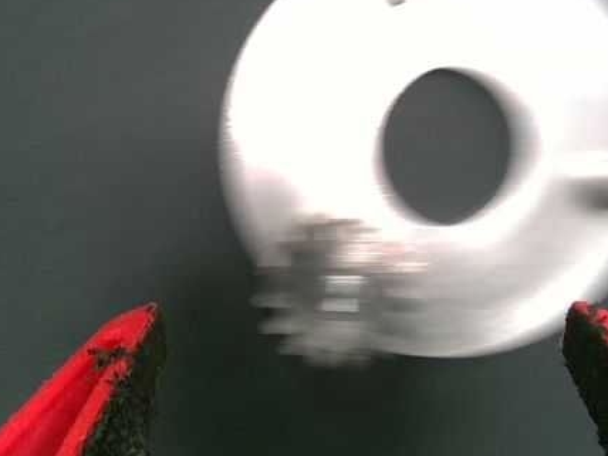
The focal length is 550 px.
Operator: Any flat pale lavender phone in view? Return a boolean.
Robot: false
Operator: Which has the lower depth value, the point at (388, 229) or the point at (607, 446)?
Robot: point at (607, 446)
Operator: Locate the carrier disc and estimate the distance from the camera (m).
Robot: (286, 98), 0.16 m
